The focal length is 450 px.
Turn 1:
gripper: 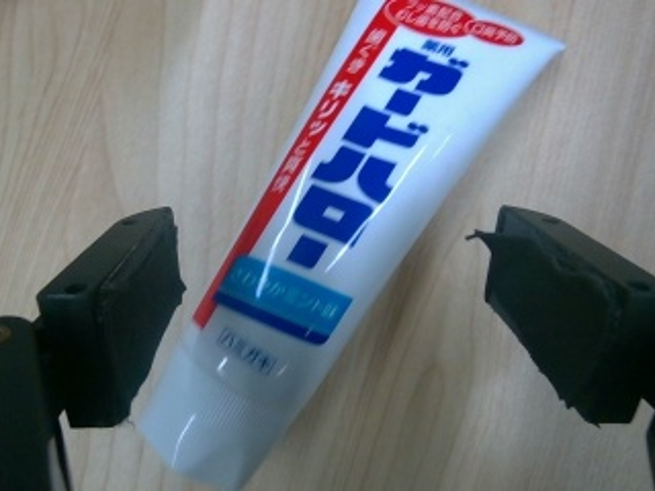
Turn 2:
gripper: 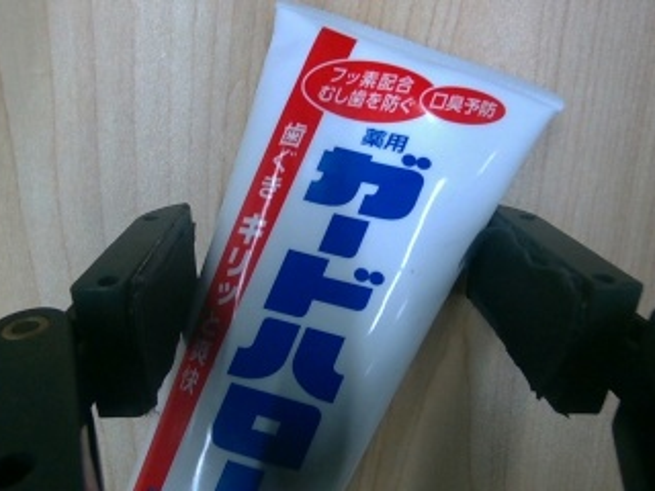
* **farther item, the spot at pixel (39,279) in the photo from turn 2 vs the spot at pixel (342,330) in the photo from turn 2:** The spot at pixel (39,279) in the photo from turn 2
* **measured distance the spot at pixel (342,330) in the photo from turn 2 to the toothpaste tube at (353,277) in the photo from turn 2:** 10 millimeters
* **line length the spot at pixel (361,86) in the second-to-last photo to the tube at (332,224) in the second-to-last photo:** 40 millimeters
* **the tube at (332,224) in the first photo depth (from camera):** 112 millimeters
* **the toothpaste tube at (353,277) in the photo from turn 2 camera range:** 83 millimeters
